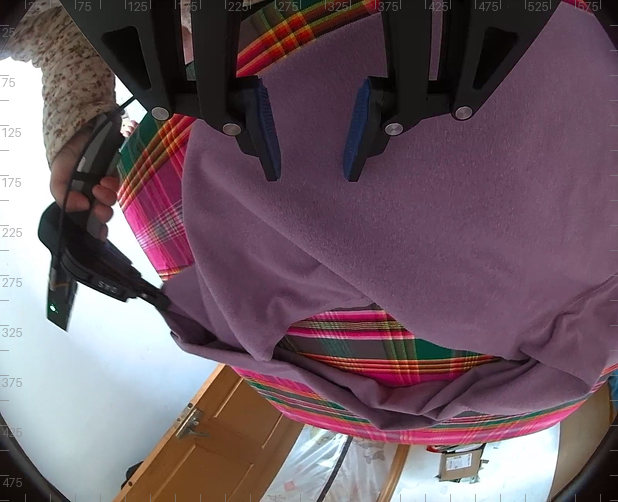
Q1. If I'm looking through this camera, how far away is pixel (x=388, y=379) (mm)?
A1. approximately 222 millimetres

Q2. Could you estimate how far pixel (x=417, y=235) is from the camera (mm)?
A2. approximately 126 millimetres

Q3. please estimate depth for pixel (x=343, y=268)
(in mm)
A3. approximately 146 millimetres

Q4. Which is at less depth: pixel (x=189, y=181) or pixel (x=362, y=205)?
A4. pixel (x=362, y=205)

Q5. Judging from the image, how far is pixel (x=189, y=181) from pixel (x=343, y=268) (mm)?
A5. approximately 128 millimetres

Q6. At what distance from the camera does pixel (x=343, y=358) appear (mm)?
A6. approximately 230 millimetres

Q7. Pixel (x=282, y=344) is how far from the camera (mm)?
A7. approximately 262 millimetres

